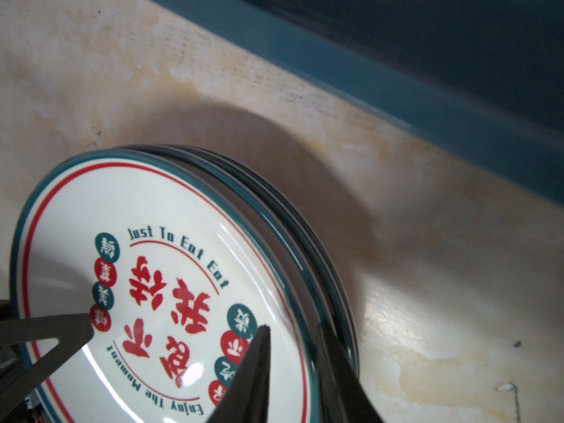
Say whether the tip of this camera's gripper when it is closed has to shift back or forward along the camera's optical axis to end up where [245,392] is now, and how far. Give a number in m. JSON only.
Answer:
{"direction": "back", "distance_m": 0.032}

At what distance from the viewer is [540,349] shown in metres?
0.099

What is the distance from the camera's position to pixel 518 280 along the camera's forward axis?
0.097m

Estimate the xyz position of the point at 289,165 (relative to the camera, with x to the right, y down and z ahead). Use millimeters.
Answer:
(4, -24, 128)

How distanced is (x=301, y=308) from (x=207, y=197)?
0.186ft

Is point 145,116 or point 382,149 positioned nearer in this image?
point 382,149

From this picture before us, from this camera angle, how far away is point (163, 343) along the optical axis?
15.0 centimetres

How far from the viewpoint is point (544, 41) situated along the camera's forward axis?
0.256 feet

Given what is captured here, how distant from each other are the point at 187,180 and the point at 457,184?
11.7 centimetres

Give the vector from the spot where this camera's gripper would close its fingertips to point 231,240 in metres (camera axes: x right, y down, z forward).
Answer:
(-0.025, -0.035, 0.008)

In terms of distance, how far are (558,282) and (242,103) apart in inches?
6.43

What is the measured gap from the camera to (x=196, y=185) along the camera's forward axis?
10.2 centimetres

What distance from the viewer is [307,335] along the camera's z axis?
95 millimetres

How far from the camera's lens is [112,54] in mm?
163

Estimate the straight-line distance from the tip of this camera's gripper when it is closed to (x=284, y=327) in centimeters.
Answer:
0.7

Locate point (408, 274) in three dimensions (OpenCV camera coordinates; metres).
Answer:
(0.062, 0.028, 0.114)

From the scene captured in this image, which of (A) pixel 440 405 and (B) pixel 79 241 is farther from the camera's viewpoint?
(B) pixel 79 241

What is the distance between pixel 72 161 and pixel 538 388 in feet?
0.794

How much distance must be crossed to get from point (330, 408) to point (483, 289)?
8.5cm

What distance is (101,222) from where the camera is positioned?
141 millimetres

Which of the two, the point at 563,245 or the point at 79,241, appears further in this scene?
the point at 79,241

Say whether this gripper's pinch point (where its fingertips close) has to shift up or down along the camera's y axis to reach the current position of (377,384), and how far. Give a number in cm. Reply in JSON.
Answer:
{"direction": "down", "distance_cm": 4.2}

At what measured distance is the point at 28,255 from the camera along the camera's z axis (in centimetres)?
15.9

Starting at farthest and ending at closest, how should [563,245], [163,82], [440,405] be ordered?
[163,82]
[440,405]
[563,245]

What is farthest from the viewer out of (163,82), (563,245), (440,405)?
(163,82)

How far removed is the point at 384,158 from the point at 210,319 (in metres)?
0.120

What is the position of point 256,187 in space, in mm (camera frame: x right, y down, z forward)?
(-11, -10, 106)
